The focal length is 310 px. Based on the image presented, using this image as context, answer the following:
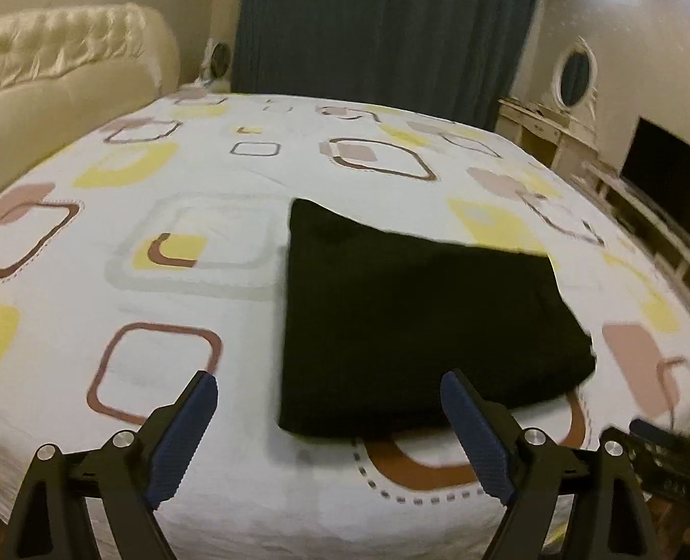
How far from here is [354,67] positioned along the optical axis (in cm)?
239.8

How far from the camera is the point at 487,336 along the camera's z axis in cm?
23.4

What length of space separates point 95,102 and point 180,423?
1260 millimetres

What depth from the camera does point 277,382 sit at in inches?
8.95

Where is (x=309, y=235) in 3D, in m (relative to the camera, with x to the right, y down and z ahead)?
(-0.034, -0.043, 0.298)

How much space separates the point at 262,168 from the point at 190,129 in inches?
15.94

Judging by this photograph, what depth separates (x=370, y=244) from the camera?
0.987ft

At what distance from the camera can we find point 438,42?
224.8 centimetres

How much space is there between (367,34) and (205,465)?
3.139m

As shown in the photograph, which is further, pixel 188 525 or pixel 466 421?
pixel 188 525

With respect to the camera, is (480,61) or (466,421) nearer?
(466,421)

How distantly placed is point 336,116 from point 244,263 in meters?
0.908

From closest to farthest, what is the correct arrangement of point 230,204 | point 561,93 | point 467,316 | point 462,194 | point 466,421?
point 466,421
point 467,316
point 230,204
point 462,194
point 561,93

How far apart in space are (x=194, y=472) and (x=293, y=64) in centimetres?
304.8

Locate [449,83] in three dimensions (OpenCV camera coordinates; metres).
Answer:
(1.042, -1.930, 2.504)

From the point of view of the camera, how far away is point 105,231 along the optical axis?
33.7 cm

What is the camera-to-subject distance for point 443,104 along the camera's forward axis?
2.645 metres

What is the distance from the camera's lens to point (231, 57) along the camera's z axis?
217.7cm

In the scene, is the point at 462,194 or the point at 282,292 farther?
the point at 462,194

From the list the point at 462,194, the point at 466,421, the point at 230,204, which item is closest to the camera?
the point at 466,421

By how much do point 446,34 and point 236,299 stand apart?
3230 millimetres

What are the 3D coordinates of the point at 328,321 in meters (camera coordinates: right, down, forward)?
(-0.012, 0.029, 0.218)

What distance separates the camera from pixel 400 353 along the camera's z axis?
8.23 inches
